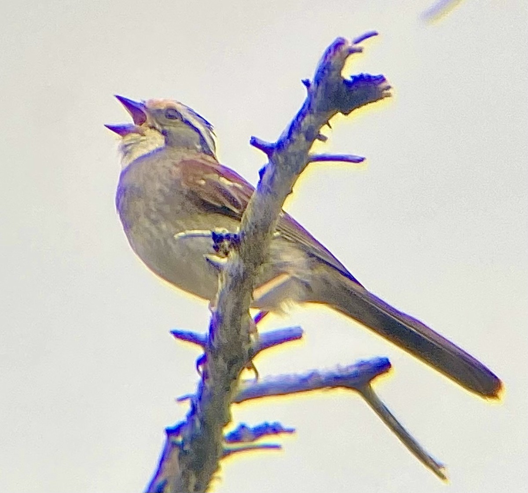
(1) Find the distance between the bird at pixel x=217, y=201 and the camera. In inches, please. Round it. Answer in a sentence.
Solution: That's 17in.
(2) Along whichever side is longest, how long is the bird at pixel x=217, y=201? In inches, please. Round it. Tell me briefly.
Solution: Around 6in long.
